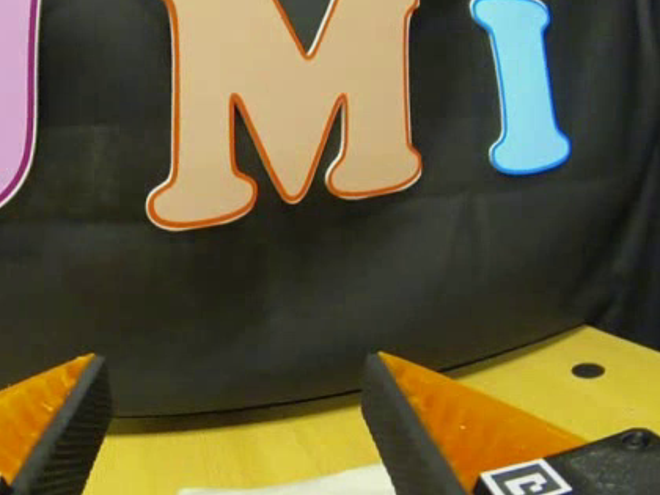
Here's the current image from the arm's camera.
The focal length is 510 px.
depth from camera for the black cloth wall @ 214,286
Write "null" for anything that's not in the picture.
0.505 m
